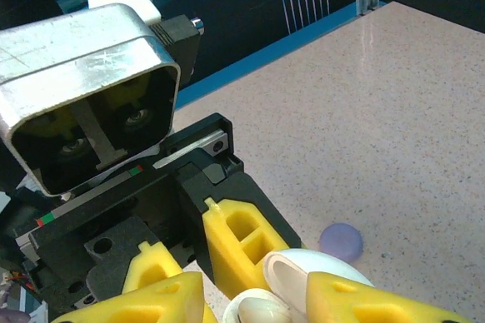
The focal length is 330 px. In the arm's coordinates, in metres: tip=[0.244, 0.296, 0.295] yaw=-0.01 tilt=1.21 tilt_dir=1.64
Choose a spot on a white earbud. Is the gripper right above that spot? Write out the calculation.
White earbud: pixel (264, 320)
Going straight down, the gripper lands at: (262, 301)
Gap right in the picture ≈ 0.000 m
Gap up in the picture ≈ -0.005 m
Picture right, in the arm's axes = (cos(yaw), sin(yaw)) = (cos(-0.01), sin(-0.01)) = (1.000, -0.010)
Picture up, in the arm's axes = (-sin(yaw), cos(yaw)) = (0.010, 1.000)
Move = gap right × picture right + gap up × picture up = 0.000 × (1.000, -0.010) + (-0.005) × (0.010, 1.000) = (0.000, -0.005) m
Target = tip + move = (0.244, 0.296) + (0.000, -0.005) = (0.244, 0.291) m
Length of the move = √(0.000² + (-0.005)²) = 0.005 m
Lined up (within 0.02 m)? 0.005 < 0.02, so yes
